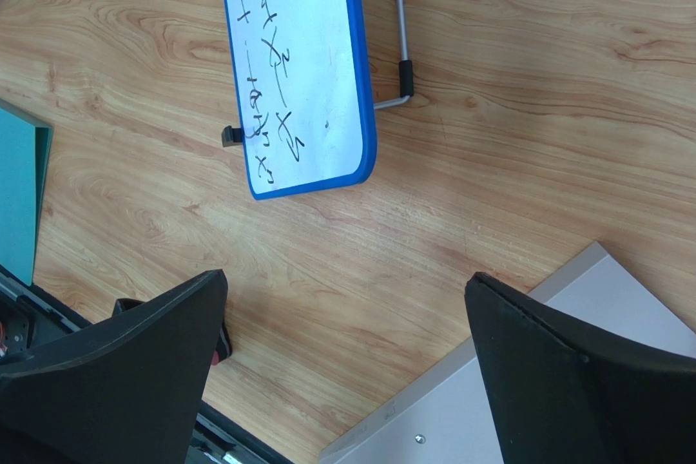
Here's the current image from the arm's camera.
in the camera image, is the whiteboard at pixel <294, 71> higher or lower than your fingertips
higher

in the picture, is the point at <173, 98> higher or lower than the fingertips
higher

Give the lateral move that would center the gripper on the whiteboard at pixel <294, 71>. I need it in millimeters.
left: 30 mm

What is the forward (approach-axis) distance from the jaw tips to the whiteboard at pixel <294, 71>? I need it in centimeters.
about 15.2 cm

